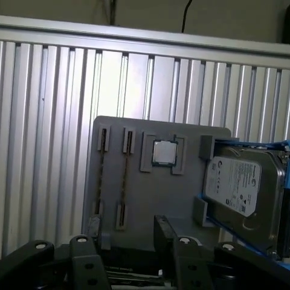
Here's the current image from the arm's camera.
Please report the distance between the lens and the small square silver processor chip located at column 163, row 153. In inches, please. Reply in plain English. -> The distance between the lens and the small square silver processor chip located at column 163, row 153 is 13.4 inches.
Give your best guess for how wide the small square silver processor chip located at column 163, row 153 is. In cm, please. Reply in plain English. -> Measured across, the small square silver processor chip located at column 163, row 153 comes to 3.3 centimeters.
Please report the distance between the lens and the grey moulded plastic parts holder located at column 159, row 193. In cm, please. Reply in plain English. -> The grey moulded plastic parts holder located at column 159, row 193 is at a depth of 35.6 centimeters.
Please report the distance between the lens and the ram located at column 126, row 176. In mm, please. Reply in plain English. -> In camera coordinates, the ram located at column 126, row 176 has a depth of 352 millimeters.
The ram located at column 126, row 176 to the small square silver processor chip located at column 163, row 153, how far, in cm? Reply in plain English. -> In the real scene, the ram located at column 126, row 176 and the small square silver processor chip located at column 163, row 153 are separated by 6.3 centimeters, point to point.
